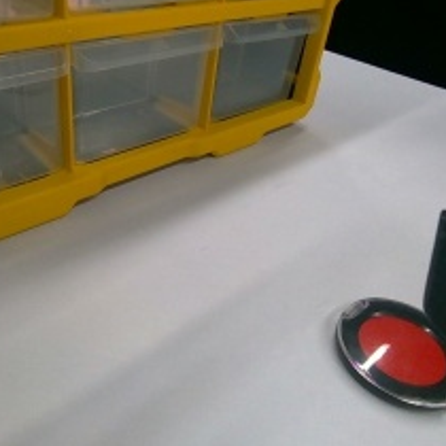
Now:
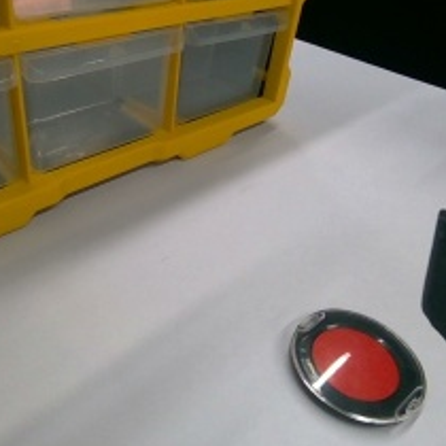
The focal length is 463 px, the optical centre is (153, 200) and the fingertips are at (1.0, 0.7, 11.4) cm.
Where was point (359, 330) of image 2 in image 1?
[405, 318]
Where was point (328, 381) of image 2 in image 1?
[376, 365]
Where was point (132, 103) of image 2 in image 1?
[166, 101]
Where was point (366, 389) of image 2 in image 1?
[415, 374]
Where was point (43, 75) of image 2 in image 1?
[93, 64]
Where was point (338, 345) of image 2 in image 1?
[384, 332]
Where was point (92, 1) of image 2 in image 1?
out of view
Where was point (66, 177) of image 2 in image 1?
[106, 169]
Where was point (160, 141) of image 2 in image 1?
[195, 137]
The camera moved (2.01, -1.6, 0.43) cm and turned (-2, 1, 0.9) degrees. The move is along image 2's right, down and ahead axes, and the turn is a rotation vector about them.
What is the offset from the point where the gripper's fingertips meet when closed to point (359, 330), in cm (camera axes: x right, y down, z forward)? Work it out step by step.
Match in image 1: (405, 318)
Lens distortion: small
With the camera's turn undone = (405, 318) rotated by (2, -1, -0.9) degrees = (394, 296)
Disparity in x = 394 − 359 = 35 px
Pixels from centre = 394 − 153 = 241 px
Depth = (focal length × move right − pixels from centre × move ahead) / disparity = (463 × 2.01 − 241 × 0.43) / 35 = (930.63 − 103.63) / 35 = 827 / 35 = 23.6 cm
Right of the camera = (x − centre x) × depth / focal length = (359 − 153) × 23.6 / 463 = 10.5 cm
Down from the camera = (y − centre y) × depth / focal length = (330 − 200) × 23.6 / 463 = 6.6 cm
From the fingertips = (right, down, depth) − fingertips = (10.5, 6.6, 23.6) − (1.0, 0.7, 11.4) = (9.5, 5.9, 12.2) cm
Is that point where the fingertips would close? no
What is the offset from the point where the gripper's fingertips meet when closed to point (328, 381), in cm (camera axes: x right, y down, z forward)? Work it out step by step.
Match in image 1: (376, 365)
Lens distortion: small
With the camera's turn undone = (376, 365) rotated by (2, -1, -0.9) degrees = (366, 342)
Disparity in y = 342 − 381 = -39 px
Pixels from centre = 342 − 200 = 142 px
Depth = (focal length × move down − pixels from centre × move ahead) / disparity = (463 × (-1.6) − 142 × 0.43) / (-39) = (-740.8 − 61.06) / (-39) = -801.86 / (-39) = 20.6 cm
Right of the camera = (x − centre x) × depth / focal length = (328 − 153) × 20.6 / 463 = 7.8 cm
Down from the camera = (y − centre y) × depth / focal length = (381 − 200) × 20.6 / 463 = 8.1 cm
From the fingertips = (right, down, depth) − fingertips = (7.8, 8.1, 20.6) − (1.0, 0.7, 11.4) = (6.8, 7.4, 9.2) cm
Is that point where the fingertips would close? no
